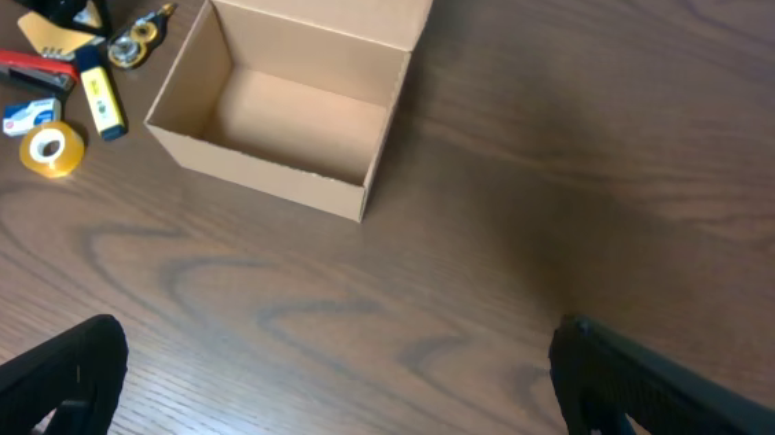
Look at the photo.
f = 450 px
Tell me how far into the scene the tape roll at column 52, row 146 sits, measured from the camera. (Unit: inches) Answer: ~17.9 inches
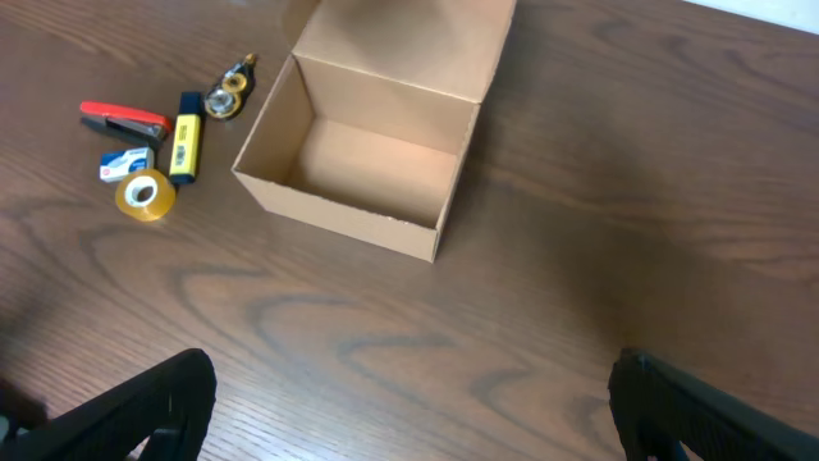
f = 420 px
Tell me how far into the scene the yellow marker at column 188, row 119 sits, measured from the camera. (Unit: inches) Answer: ~18.8 inches
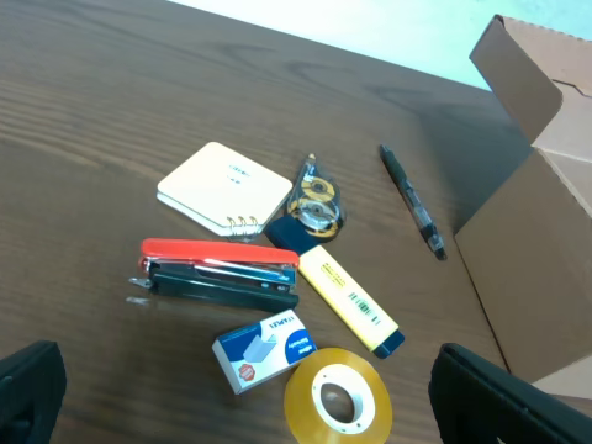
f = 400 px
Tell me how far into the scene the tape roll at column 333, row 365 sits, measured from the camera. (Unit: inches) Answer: ~8.7 inches
